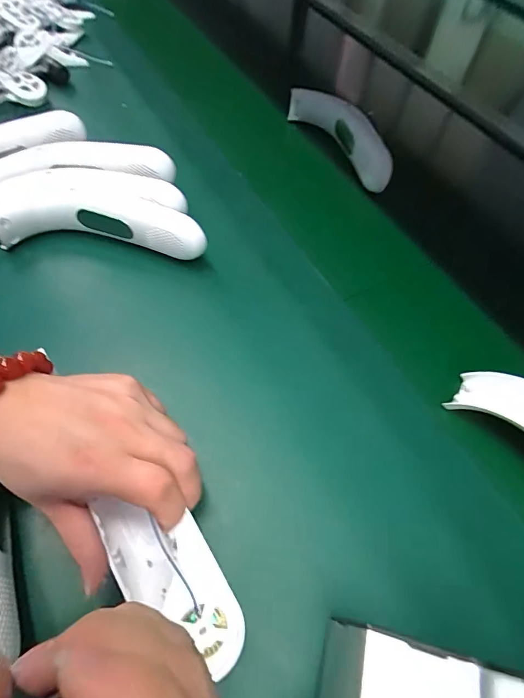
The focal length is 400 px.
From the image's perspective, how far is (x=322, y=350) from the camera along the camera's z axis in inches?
14.79

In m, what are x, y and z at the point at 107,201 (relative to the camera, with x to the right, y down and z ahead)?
(-0.147, -0.141, 0.378)

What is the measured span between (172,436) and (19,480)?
8.5 centimetres

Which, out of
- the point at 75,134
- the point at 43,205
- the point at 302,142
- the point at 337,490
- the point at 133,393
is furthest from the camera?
the point at 302,142

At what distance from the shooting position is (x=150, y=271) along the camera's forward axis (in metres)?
0.39

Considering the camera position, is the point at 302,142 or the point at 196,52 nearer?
the point at 302,142

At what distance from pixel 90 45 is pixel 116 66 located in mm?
46

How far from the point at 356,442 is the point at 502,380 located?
0.13 m

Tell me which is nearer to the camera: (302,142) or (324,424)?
(324,424)

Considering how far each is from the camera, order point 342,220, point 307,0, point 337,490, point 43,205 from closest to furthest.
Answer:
point 337,490
point 43,205
point 342,220
point 307,0

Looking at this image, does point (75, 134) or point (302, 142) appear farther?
point (302, 142)

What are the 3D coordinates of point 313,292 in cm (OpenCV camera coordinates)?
(5.0, -5.6, 38.8)

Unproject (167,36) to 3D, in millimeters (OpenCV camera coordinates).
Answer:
(-192, -633, 802)

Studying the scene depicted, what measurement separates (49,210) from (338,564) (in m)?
0.40

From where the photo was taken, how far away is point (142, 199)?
0.38 m

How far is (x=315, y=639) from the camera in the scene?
0.26 meters

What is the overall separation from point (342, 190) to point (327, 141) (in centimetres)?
8.2

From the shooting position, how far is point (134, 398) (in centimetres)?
25.2

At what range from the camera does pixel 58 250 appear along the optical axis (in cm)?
39.8

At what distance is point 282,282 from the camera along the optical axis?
39.1cm

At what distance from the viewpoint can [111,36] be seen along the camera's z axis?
62.4 centimetres

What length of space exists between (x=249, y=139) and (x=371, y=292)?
1.357 ft

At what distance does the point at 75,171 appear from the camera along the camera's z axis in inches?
15.12
